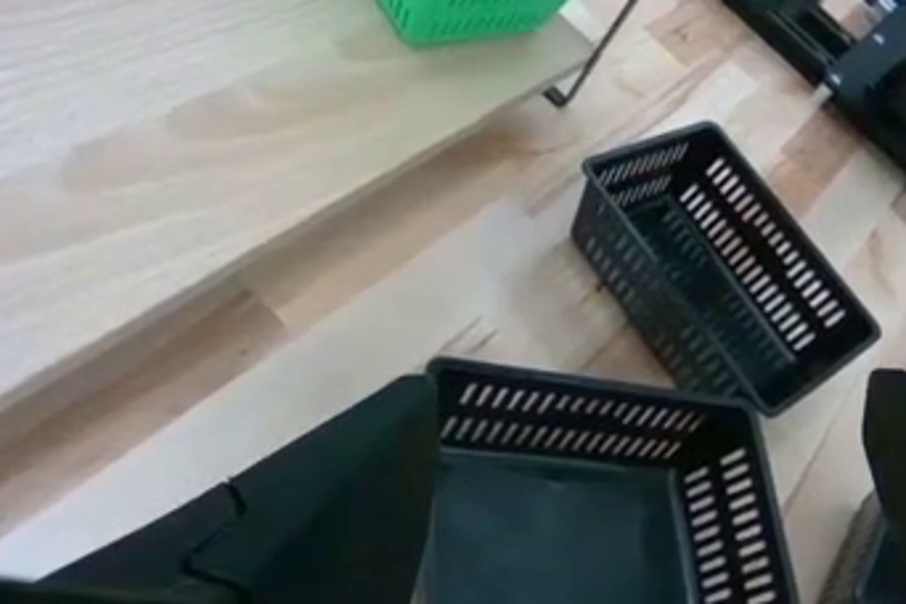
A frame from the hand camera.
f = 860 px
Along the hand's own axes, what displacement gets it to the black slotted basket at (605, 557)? 0.4 cm to the right, 19.5 cm down, 21.4 cm forward
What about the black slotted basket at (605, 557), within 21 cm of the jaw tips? no
